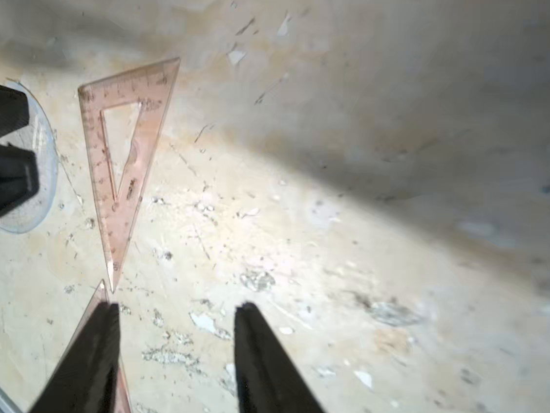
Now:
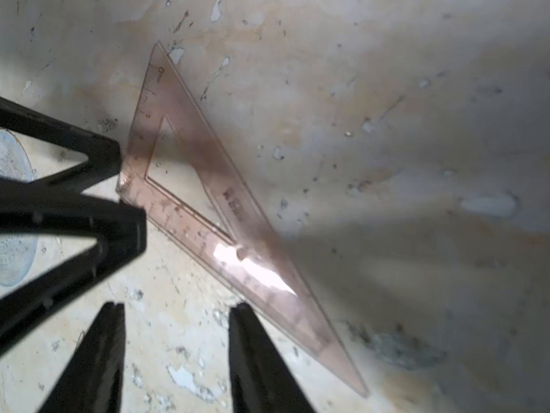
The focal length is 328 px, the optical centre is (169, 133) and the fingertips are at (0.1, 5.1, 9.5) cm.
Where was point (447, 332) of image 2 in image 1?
[427, 305]
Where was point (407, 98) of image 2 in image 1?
[438, 141]
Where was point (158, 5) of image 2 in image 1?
[222, 3]
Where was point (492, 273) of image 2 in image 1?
[466, 270]
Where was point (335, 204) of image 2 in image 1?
[363, 210]
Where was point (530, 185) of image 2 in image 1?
[507, 218]
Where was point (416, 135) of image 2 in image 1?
[438, 170]
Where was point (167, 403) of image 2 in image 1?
[186, 339]
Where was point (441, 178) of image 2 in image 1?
[448, 204]
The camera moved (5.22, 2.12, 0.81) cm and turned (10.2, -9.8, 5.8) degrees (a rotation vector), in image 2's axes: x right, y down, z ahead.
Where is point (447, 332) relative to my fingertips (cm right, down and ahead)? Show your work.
In image 1: (427, 305)
Lens distortion: small
Corrected for the turn = (427, 305) rotated by (-10.2, 9.8, -5.8) degrees = (605, 392)
Shift in x = 605 - 447 = 158 px
Pixels from centre = 605 - 169 = 436 px
Depth = (focal length * move right - pixels from centre * move ahead) / shift = (328 * 5.22 - 436 * 0.81) / 158 = (1712.16 - 353.16) / 158 = 1359 / 158 = 8.6 cm
Right of the camera ≈ 7.3 cm
Down from the camera ≈ 4.9 cm
From the fingertips = (right, down, depth) - fingertips = (7.3, 4.9, 8.6) - (0.1, 5.1, 9.5) = (7.2, -0.2, -0.9) cm
Between the fingers? no
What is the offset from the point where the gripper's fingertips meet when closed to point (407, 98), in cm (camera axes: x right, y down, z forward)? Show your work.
In image 1: (438, 141)
Lens distortion: small
Corrected for the turn = (438, 141) rotated by (-10.2, 9.8, -5.8) degrees = (556, 171)
Shift in x = 556 - 407 = 149 px
Pixels from centre = 556 - 169 = 387 px
Depth = (focal length * move right - pixels from centre * move ahead) / shift = (328 * 5.22 - 387 * 0.81) / 149 = (1712.16 - 313.47) / 149 = 1398.69 / 149 = 9.4 cm
Right of the camera = (x - centre x) * depth / focal length = (407 - 169) * 9.4 / 328 = 6.8 cm
Down from the camera = (y - centre y) * depth / focal length = (98 - 133) * 9.4 / 328 = -1.0 cm
From the fingertips = (right, down, depth) - fingertips = (6.8, -1.0, 9.4) - (0.1, 5.1, 9.5) = (6.7, -6.1, -0.1) cm
Between the fingers? no
